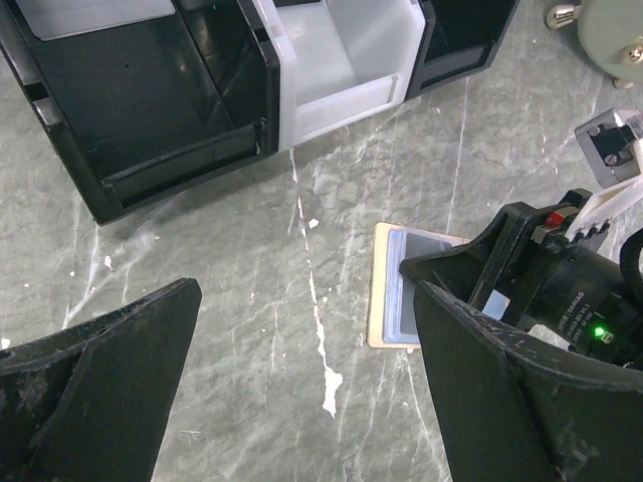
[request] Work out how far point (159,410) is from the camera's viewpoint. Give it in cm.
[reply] Approximately 12.0 cm.
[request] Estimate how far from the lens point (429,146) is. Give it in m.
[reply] Approximately 0.370 m.
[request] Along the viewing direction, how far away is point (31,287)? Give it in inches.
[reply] Approximately 8.8 in.
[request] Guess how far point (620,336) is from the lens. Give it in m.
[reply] Approximately 0.215 m.
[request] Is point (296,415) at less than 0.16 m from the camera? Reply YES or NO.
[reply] NO.
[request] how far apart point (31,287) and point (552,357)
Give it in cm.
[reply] Approximately 25.7 cm.
